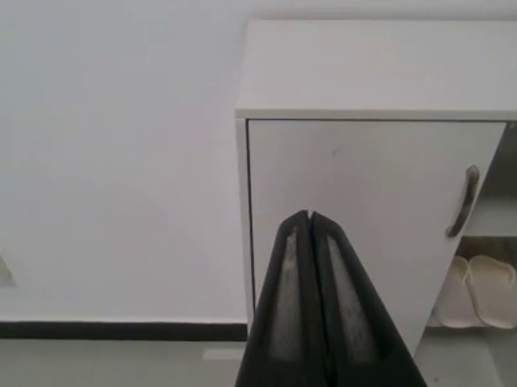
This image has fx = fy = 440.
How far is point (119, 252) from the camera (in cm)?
100.0
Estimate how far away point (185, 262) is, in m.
1.020
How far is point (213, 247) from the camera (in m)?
0.984
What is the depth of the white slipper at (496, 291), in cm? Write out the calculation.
Actual size ≈ 8.4 cm
Edges: (471, 293), (512, 291)
Size in pixels = √((512 − 471)² + (293 − 291)²) = 41 px
Distance from the camera = focal length × actual size ÷ size in pixels = 440 × 8.4 ÷ 41 = 90.1 cm
